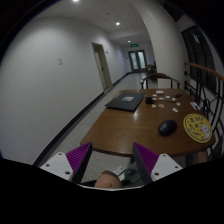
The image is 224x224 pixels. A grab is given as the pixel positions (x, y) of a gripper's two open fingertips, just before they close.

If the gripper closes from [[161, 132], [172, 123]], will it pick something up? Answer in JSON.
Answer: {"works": false, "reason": "too_narrow"}

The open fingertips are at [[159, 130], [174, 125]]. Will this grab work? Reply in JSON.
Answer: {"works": false, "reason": "too_narrow"}

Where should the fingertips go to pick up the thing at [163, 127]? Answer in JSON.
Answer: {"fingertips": [[158, 124], [168, 136]]}

